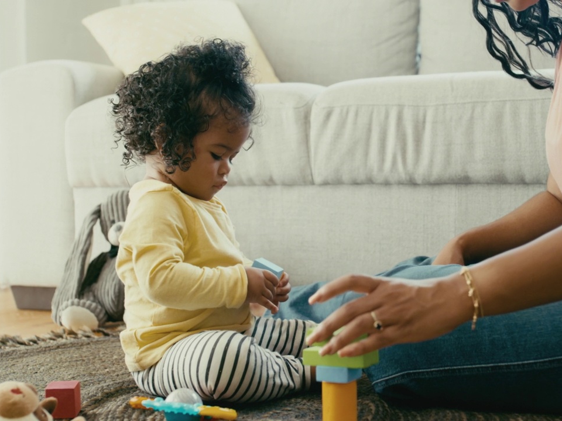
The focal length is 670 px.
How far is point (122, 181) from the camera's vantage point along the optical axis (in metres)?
1.71

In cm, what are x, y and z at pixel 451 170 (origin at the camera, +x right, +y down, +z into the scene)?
(36, -8, 141)

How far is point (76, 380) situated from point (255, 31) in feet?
5.25

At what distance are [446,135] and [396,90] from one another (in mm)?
153

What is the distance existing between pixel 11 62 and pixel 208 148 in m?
2.14

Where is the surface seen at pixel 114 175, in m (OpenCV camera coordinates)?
(-0.42, -0.09, 1.70)

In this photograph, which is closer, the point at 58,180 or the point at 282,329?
the point at 282,329

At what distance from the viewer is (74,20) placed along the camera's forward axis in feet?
9.81

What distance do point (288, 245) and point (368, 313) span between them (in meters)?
0.98

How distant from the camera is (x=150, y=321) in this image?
0.94 metres

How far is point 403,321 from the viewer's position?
0.58 meters

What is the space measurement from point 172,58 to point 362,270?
0.69 m

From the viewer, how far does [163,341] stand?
933 mm

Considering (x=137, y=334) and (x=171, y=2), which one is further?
(x=171, y=2)

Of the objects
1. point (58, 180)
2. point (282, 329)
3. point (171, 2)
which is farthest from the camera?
point (171, 2)

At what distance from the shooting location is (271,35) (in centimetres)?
232

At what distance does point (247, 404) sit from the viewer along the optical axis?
91 cm

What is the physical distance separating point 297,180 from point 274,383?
72cm

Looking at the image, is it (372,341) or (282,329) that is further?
(282,329)

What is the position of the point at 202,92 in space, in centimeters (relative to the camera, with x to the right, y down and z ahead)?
(-11, -17, 98)

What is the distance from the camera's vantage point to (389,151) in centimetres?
146

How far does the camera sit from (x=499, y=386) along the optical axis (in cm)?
84

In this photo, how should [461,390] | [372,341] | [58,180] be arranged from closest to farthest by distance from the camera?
1. [372,341]
2. [461,390]
3. [58,180]
